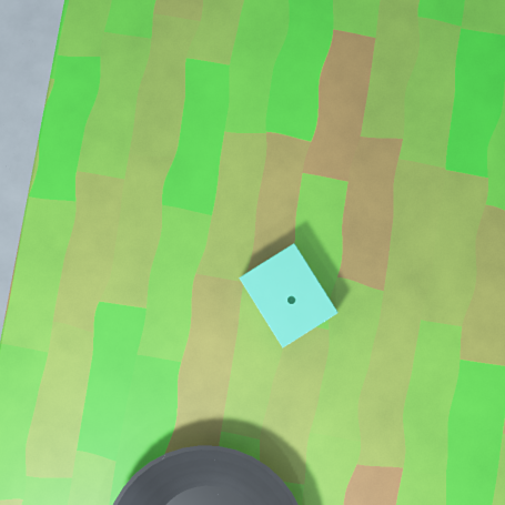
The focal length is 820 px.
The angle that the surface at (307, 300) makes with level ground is 0 degrees.
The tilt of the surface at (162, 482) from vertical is 54 degrees.
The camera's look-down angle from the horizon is 86 degrees.
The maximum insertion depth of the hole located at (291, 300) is 0.2 inches.
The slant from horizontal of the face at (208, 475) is 30 degrees.
